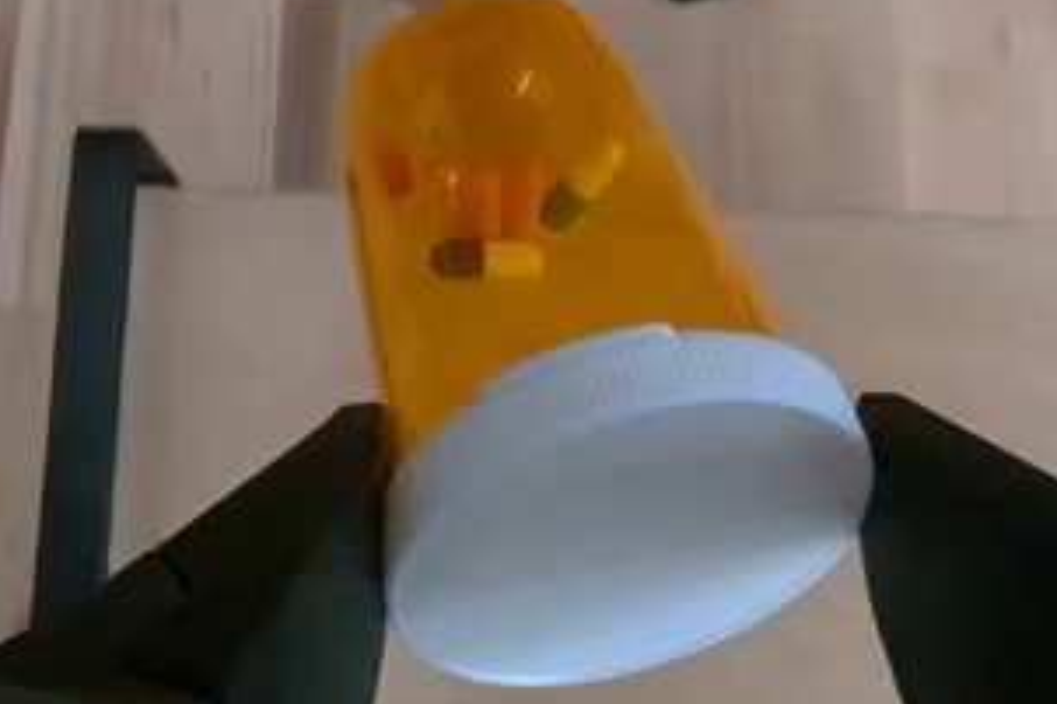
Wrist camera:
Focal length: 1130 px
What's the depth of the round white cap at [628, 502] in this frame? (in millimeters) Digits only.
96

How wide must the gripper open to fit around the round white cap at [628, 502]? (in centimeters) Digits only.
4

